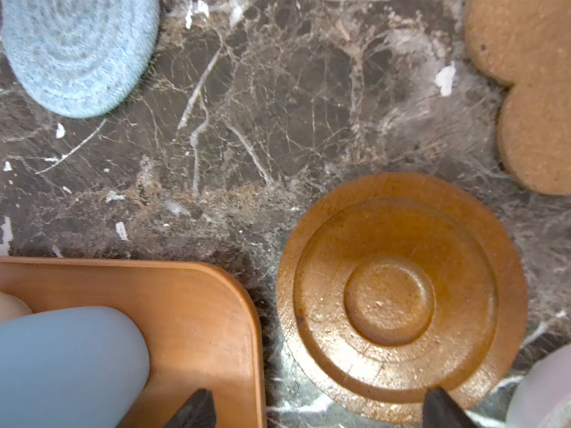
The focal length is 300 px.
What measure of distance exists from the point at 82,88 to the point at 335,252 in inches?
6.43

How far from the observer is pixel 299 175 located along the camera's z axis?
15.2 centimetres

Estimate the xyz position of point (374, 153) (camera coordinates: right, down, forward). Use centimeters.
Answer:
(4.2, -2.6, 13.9)

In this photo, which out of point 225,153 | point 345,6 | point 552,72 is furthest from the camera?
point 225,153

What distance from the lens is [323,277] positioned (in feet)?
0.477

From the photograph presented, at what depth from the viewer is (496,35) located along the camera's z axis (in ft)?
0.371

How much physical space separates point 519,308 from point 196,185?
0.163 meters

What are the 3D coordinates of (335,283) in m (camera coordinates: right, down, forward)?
(0.025, 0.032, 0.144)

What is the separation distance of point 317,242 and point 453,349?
76 mm

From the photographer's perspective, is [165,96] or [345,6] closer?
[345,6]

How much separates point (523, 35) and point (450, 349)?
0.402 ft

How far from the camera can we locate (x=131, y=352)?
0.177m

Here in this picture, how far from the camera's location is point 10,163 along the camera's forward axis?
22.0cm

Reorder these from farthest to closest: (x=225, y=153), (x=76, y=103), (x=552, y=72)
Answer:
1. (x=76, y=103)
2. (x=225, y=153)
3. (x=552, y=72)

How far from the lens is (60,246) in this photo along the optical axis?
0.212 metres

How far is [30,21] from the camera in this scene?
0.194m

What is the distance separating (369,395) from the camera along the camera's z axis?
0.462 feet

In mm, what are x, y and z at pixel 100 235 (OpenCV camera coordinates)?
(-112, 13, 200)

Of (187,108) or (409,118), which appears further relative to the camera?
(187,108)

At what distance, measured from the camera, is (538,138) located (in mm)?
111

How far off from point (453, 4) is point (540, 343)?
141mm

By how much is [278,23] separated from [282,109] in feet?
0.118

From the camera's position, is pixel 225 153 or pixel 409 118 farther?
pixel 225 153
